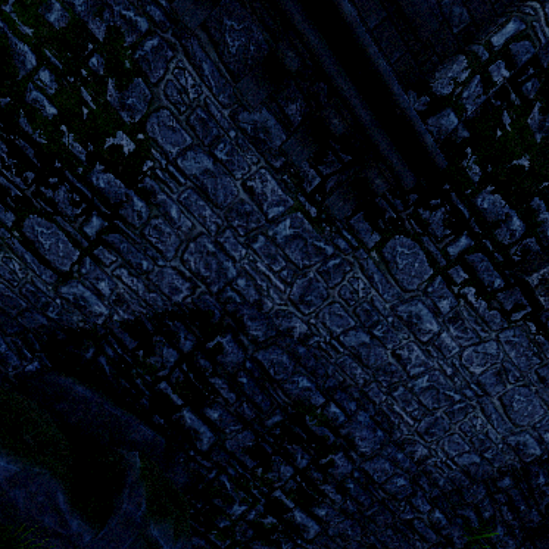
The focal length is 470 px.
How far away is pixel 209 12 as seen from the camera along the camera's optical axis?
5451 millimetres

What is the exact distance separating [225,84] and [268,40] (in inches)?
25.3

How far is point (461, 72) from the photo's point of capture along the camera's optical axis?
232 inches

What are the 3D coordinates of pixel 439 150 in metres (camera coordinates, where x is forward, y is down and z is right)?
(5.78, -1.32, 1.80)

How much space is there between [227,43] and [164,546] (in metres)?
6.45

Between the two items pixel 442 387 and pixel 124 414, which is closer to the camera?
pixel 124 414

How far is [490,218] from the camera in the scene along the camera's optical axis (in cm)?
677

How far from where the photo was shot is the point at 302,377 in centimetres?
735

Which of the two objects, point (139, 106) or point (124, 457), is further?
point (124, 457)

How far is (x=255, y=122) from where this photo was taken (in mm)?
6091

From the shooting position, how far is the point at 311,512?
27.0ft

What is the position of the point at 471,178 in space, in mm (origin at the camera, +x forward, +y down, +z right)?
(6543, -1140, 2448)

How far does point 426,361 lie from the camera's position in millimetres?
7669

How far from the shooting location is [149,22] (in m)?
5.60

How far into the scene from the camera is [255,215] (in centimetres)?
655

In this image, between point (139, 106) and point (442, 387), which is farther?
point (442, 387)

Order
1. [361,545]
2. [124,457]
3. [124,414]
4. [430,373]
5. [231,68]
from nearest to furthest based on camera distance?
1. [231,68]
2. [124,457]
3. [124,414]
4. [430,373]
5. [361,545]

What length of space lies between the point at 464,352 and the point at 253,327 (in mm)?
3345

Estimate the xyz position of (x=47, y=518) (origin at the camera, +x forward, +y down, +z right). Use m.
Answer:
(5.40, 3.14, -2.93)

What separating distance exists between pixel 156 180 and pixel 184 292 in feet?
5.35

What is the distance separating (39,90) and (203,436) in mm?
5358

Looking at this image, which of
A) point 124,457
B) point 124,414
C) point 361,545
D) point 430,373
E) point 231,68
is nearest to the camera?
point 231,68

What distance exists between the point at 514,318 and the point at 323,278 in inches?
117
